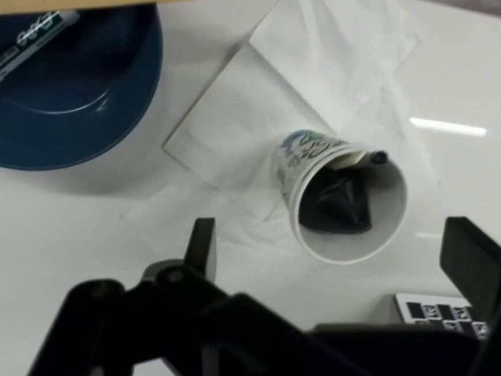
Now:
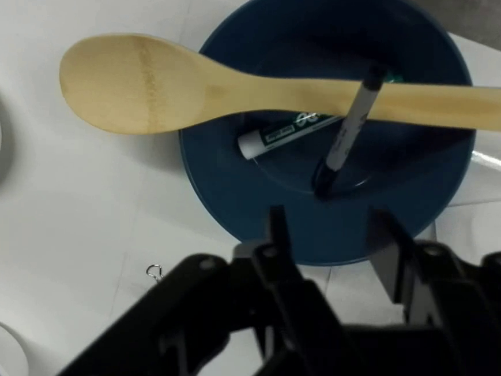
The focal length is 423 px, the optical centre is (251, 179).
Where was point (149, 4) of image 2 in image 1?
out of view
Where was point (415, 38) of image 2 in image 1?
out of view
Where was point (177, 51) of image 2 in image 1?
out of view
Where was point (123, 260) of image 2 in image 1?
out of view
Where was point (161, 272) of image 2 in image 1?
out of view
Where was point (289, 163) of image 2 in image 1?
[33, 89]
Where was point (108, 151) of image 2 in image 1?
out of view
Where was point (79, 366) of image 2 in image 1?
on the gripper
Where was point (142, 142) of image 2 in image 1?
out of view
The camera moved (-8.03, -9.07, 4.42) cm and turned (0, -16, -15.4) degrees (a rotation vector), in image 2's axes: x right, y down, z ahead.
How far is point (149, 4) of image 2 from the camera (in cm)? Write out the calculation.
Match in image 1: out of view, so can't triangulate
Estimated depth ~ 30.6 cm
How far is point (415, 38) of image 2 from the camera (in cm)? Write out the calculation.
Match in image 1: out of view, so can't triangulate
Estimated depth ~ 24.9 cm
